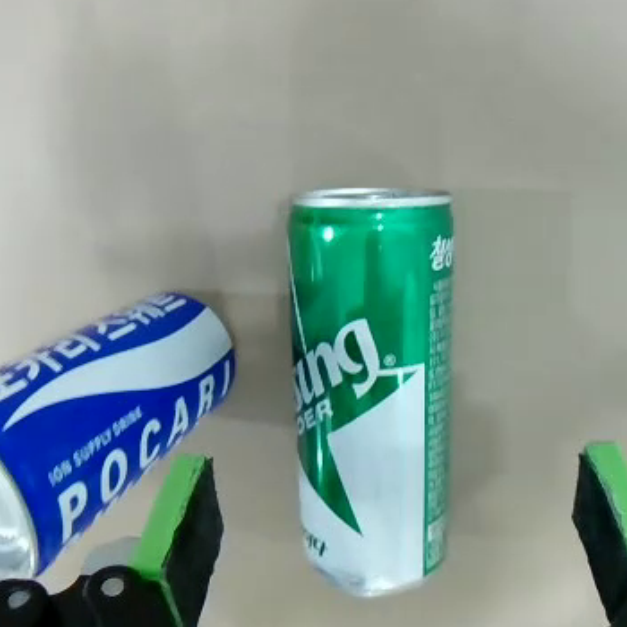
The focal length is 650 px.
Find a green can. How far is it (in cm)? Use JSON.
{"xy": [369, 248], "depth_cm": 18.1}
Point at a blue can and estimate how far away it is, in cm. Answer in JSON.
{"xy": [8, 463], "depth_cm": 12.5}
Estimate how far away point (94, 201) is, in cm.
24.6
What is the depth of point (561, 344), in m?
0.228
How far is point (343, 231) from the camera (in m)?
0.181
